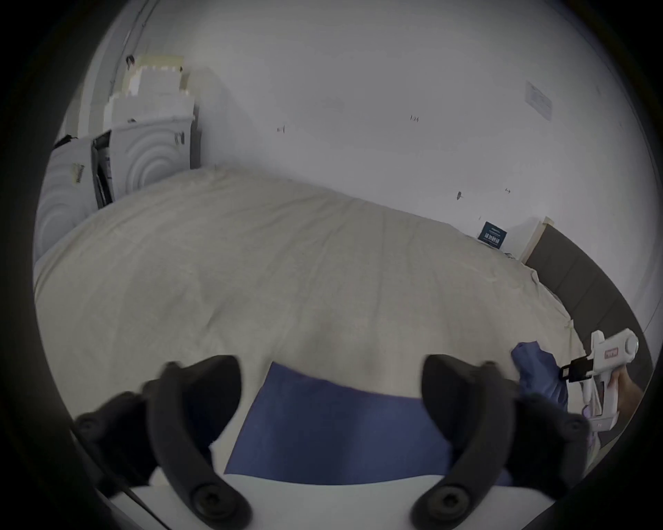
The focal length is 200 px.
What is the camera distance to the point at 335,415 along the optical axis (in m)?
0.17

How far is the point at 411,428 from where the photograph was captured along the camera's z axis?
16.6 centimetres

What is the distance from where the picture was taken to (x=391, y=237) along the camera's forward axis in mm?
570

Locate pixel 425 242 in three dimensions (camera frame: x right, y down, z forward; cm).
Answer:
(31.4, -8.0, 60.9)

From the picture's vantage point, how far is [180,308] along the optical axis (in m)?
0.23

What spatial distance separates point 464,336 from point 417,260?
0.24m

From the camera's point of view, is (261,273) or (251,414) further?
(261,273)

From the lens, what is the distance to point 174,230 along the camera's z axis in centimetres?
36.4

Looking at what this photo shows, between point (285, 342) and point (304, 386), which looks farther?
point (285, 342)

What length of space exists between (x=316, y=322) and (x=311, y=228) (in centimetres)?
29.0

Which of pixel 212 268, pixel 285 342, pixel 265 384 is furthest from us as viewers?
pixel 212 268

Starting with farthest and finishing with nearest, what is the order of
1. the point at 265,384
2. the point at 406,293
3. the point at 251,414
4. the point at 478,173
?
the point at 478,173 > the point at 406,293 > the point at 265,384 > the point at 251,414

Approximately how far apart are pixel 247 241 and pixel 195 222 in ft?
0.58

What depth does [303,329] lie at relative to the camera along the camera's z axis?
0.845ft

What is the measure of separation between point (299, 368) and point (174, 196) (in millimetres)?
701

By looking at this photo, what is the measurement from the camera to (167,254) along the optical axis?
0.30 metres

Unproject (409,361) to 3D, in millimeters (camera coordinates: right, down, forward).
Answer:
(111, 138, 248)

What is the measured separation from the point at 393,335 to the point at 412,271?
206 mm

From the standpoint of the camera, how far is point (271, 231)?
0.44 metres

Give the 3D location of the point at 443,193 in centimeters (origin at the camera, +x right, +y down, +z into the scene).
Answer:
(55.6, -36.1, 83.1)

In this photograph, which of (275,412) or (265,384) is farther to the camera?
(265,384)

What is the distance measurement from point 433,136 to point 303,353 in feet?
3.27

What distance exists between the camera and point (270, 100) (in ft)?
2.49
